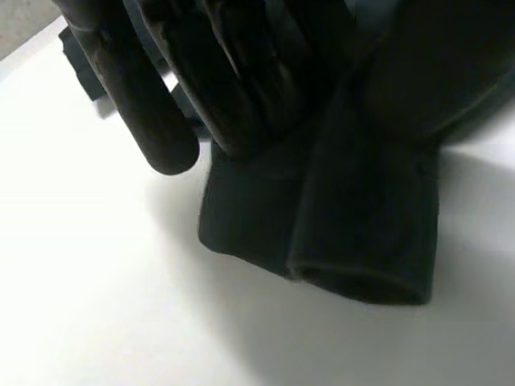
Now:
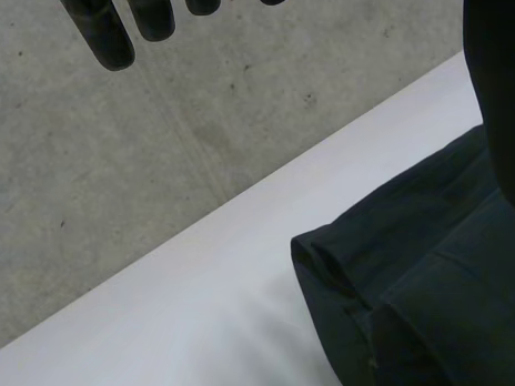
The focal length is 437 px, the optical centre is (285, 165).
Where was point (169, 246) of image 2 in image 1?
[18, 51]
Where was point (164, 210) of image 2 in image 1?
[5, 16]
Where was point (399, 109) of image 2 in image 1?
out of view
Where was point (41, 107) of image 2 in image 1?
out of view
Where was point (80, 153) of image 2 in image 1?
out of view
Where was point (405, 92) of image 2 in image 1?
out of view
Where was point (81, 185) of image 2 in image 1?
out of view
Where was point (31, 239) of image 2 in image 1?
out of view
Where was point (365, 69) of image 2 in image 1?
out of view
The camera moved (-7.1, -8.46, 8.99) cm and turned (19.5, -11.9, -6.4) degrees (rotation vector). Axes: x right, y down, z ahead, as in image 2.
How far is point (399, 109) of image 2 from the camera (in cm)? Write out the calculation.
Same point in image 1: out of view, so can't triangulate
Depth by eye ≈ 70.1 cm
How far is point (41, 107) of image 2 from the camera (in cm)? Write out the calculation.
Same point in image 1: out of view, so can't triangulate
Depth by eye ≈ 57.1 cm
